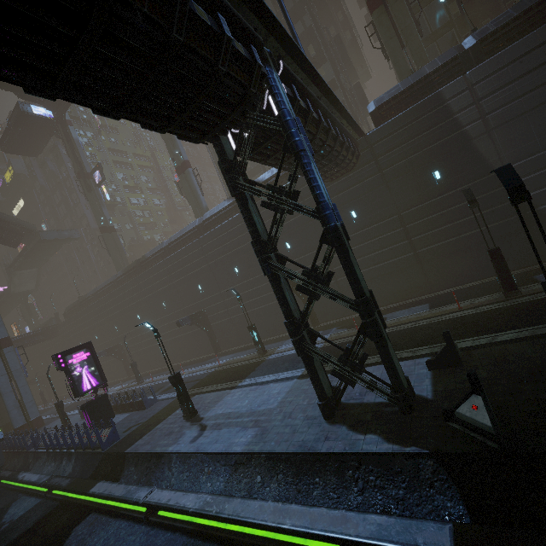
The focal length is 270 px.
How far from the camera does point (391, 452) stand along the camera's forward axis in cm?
696

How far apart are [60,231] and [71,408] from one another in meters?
30.6

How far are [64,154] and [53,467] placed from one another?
5905 cm

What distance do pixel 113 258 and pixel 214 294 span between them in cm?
2227

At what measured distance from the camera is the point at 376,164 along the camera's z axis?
19.0 m

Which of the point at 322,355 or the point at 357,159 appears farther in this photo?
the point at 357,159

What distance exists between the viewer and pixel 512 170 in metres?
6.91

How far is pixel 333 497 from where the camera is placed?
7.30m

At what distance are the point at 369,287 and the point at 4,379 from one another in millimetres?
36468

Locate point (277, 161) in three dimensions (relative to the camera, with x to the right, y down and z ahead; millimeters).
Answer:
(219, -5203, 12758)

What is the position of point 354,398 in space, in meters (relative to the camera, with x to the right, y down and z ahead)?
(2.99, 4.62, 10.02)

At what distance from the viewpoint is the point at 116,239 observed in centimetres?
4231

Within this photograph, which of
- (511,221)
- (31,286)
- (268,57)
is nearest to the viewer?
(268,57)

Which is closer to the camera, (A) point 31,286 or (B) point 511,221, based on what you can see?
(B) point 511,221

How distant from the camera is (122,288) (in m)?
36.2

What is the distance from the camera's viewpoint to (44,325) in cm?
5116

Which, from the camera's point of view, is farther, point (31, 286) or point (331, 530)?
point (31, 286)

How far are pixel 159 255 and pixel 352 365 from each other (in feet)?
96.4

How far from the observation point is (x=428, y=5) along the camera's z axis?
77.3 feet

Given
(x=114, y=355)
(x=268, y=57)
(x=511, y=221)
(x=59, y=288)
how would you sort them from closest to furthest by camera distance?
(x=268, y=57), (x=511, y=221), (x=114, y=355), (x=59, y=288)

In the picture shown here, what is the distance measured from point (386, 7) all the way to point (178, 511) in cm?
3270

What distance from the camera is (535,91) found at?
14.7m

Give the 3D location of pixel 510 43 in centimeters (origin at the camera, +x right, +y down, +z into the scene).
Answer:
(1327, -1279, 1524)
